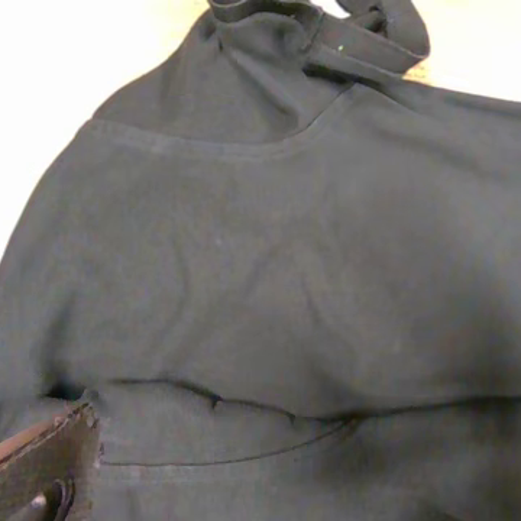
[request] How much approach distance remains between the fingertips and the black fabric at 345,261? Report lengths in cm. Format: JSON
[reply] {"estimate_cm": 17.5}
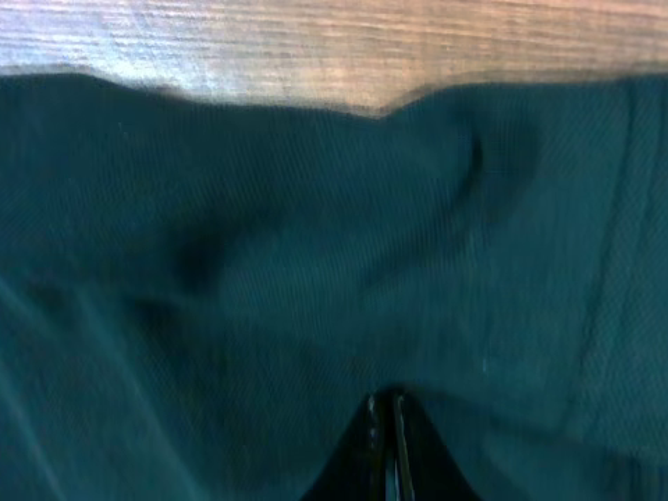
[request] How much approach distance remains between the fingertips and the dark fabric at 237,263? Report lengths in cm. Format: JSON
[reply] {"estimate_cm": 1.5}
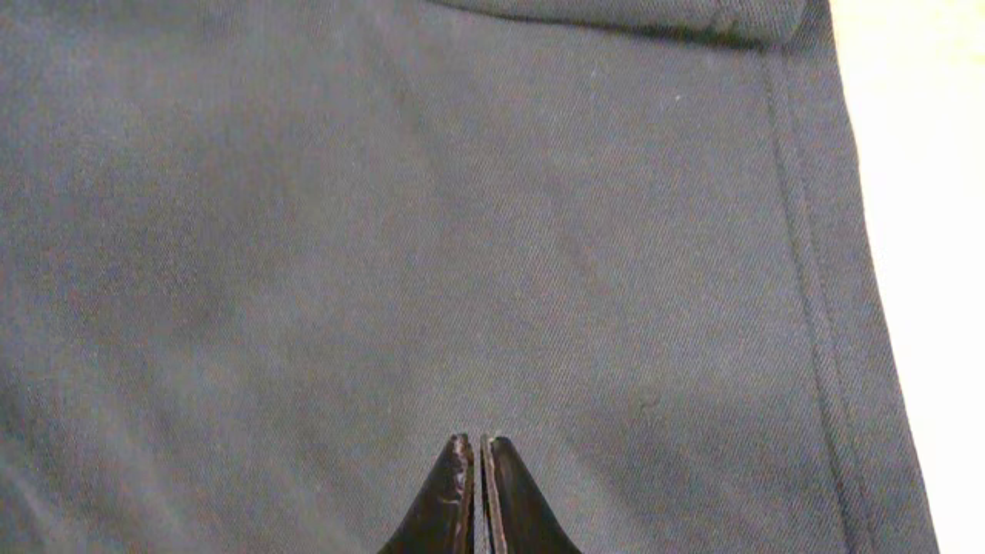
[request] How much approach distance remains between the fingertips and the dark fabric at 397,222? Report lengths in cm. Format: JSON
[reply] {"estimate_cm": 7.0}
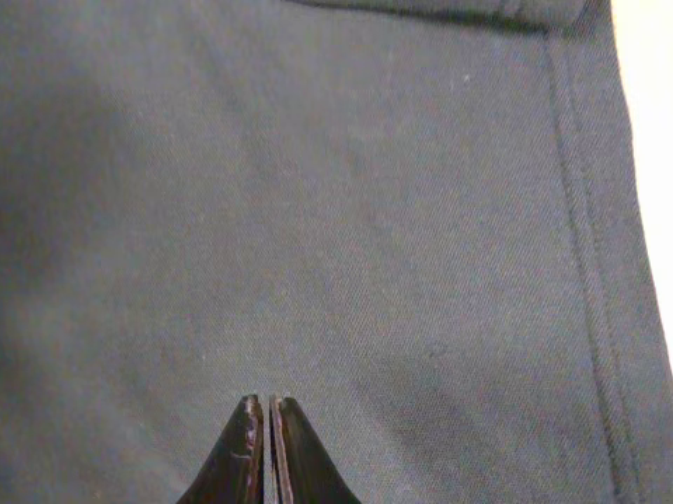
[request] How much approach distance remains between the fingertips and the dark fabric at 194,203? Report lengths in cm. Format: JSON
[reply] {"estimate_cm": 7.3}
